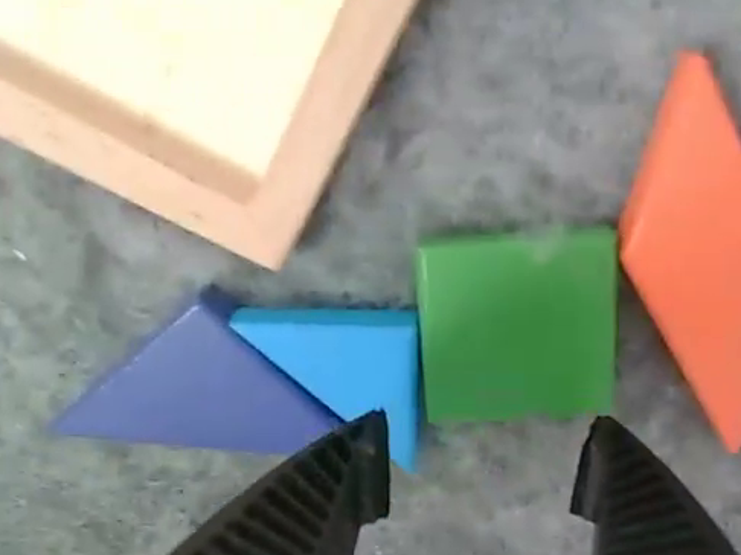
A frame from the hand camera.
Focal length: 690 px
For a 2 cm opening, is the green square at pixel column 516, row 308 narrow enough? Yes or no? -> No.
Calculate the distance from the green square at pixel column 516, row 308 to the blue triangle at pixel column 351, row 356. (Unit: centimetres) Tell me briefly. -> 3.3 cm or so.
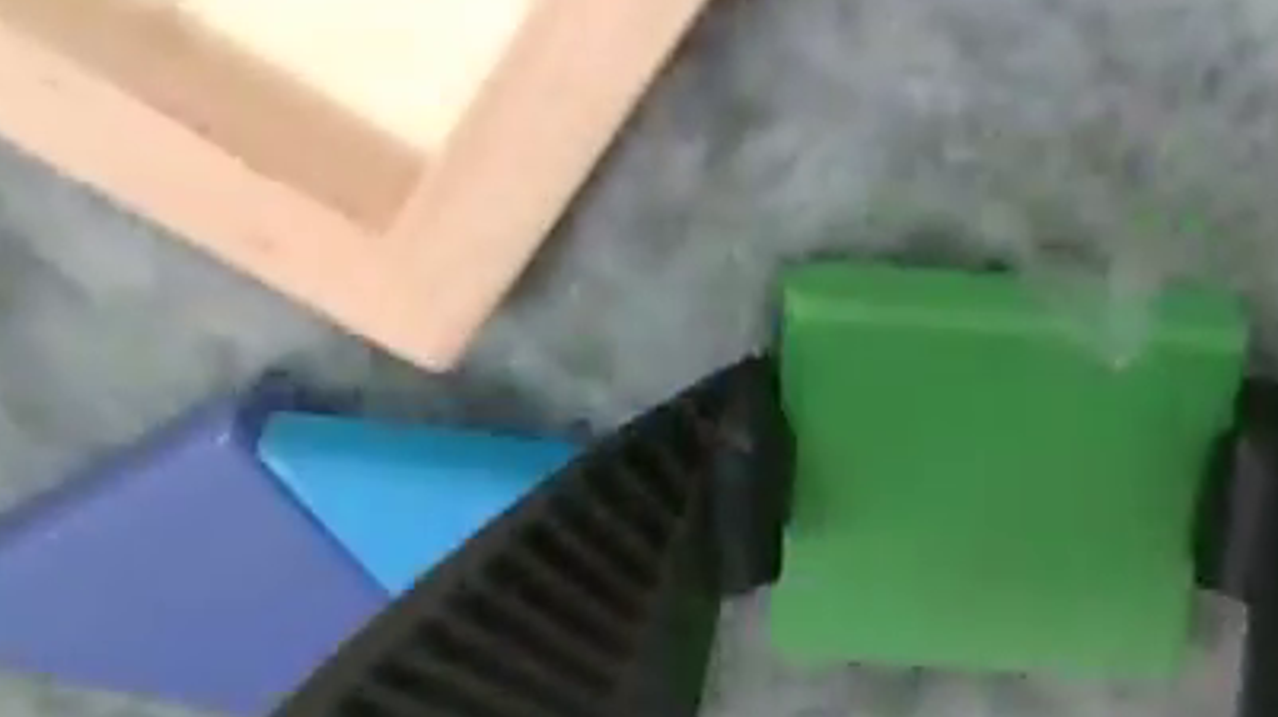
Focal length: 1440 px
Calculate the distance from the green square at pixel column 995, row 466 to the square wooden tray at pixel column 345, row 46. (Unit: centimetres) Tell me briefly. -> 5.9 cm or so.
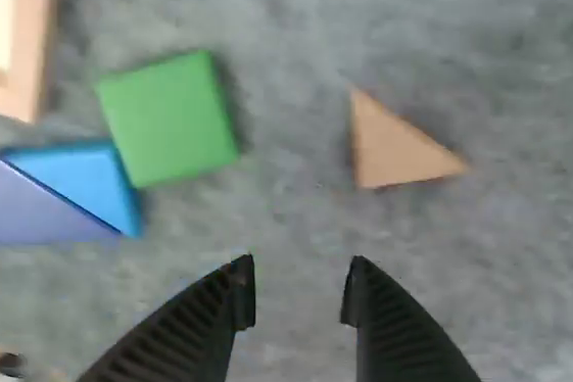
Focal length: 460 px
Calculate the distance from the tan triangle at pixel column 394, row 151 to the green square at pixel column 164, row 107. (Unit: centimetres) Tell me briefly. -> 7.1 cm or so.
